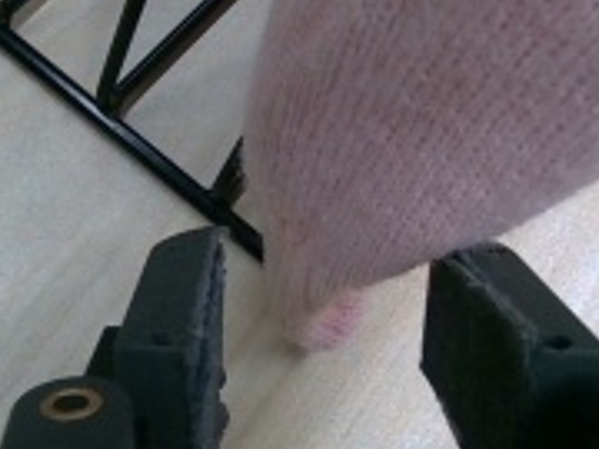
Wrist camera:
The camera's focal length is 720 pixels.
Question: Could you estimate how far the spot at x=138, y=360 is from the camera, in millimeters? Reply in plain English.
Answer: From the viewpoint of this photo, the spot at x=138, y=360 is 73 millimeters away.

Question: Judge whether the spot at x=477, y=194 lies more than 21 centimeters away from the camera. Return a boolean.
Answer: false

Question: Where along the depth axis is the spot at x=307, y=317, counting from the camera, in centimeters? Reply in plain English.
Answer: The spot at x=307, y=317 sits 13.2 centimeters from the camera.

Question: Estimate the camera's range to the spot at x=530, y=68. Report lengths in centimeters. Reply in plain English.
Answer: Looking through the camera, the spot at x=530, y=68 is about 7.0 centimeters away.

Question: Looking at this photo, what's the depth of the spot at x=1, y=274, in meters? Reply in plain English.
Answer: The z-distance from the camera to the spot at x=1, y=274 is 0.145 meters.

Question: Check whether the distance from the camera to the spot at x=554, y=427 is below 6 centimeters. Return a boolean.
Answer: false

